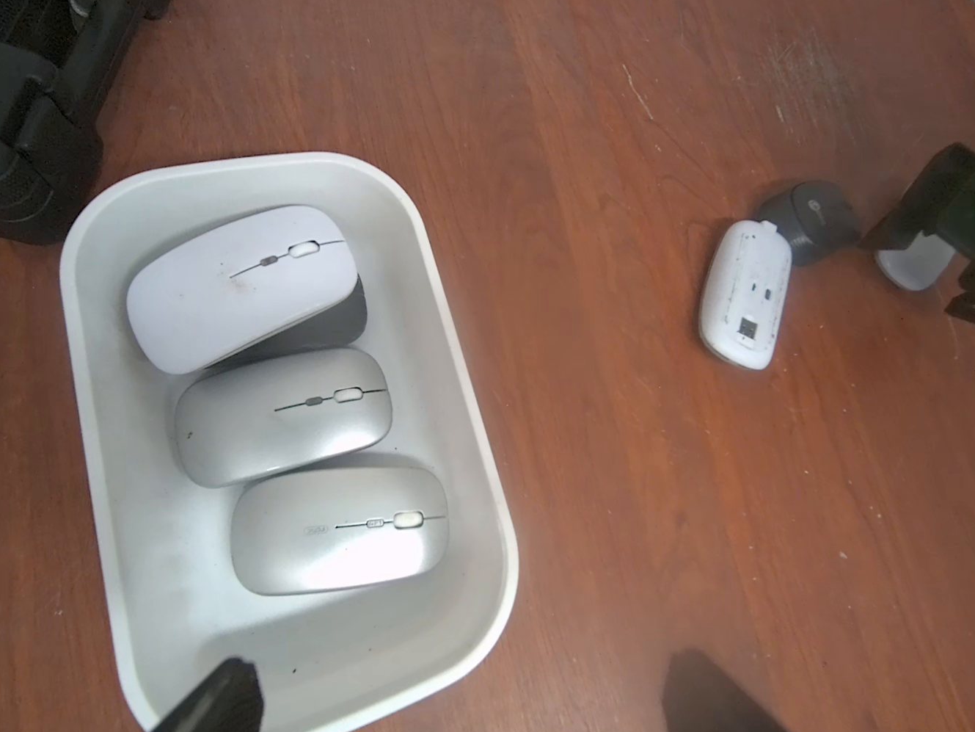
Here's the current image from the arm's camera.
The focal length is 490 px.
| required jaw opening for the white mouse seen at (265,271) | 5.8 centimetres |
| camera depth of the white mouse seen at (265,271) | 24.5 centimetres |
| distance from the silver-white mouse seen at (329,528) to the white storage box seen at (353,653) | 6.4 centimetres |
